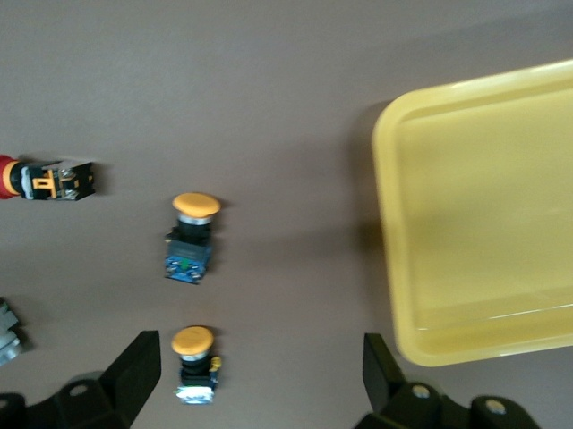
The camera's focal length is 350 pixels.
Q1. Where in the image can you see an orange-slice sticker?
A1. No orange-slice sticker in view, so I can't say.

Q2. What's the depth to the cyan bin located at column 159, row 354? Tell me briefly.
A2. I can't find the cyan bin in this picture.

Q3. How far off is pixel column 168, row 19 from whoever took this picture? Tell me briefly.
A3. The range from the camera to pixel column 168, row 19 is 281 mm.

